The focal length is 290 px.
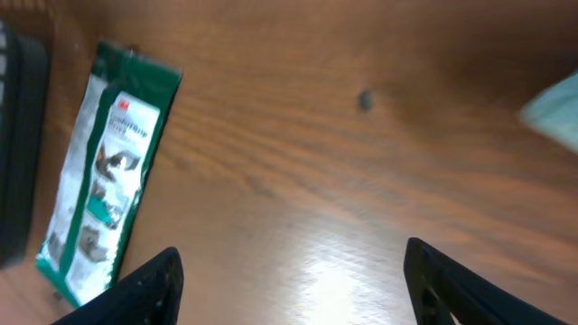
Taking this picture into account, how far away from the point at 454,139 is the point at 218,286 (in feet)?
0.723

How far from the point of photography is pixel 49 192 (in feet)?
1.251

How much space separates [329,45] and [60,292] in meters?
0.411

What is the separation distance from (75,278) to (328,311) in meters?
0.294

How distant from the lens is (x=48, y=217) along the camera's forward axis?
1.257 ft

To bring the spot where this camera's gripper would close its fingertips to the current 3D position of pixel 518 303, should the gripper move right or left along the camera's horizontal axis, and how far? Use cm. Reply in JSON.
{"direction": "right", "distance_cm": 4.7}

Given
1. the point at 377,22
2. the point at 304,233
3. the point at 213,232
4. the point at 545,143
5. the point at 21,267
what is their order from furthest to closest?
the point at 21,267, the point at 213,232, the point at 304,233, the point at 377,22, the point at 545,143

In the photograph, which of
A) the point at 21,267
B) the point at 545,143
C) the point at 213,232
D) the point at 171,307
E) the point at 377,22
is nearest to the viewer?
the point at 171,307

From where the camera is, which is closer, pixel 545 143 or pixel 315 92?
pixel 545 143

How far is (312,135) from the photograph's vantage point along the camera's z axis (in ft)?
0.715

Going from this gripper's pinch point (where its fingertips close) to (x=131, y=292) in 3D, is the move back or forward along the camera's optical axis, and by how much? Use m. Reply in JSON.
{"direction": "back", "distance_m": 0.027}

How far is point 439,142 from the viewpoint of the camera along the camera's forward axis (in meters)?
0.181

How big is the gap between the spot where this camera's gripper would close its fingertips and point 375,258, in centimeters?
12.4

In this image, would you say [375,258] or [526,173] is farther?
[375,258]

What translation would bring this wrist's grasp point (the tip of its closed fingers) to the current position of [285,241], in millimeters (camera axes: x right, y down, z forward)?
(0, 28, 134)

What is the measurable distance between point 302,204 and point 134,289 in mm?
161

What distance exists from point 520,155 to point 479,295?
0.460ft

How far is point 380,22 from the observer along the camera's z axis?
0.644 feet

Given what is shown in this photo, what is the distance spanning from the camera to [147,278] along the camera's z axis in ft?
0.246

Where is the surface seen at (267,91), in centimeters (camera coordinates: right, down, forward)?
(-1.5, -5.6, 23.5)

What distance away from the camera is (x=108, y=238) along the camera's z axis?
0.985 ft

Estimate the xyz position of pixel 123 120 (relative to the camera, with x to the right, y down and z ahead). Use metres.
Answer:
(-0.162, -0.041, 0.290)

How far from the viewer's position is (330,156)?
0.212 m

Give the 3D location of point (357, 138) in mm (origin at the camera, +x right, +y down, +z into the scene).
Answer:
(49, -16, 204)

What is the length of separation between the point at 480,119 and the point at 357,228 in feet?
0.336

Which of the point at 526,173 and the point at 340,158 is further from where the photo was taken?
the point at 340,158

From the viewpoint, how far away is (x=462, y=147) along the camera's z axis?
17.6 centimetres
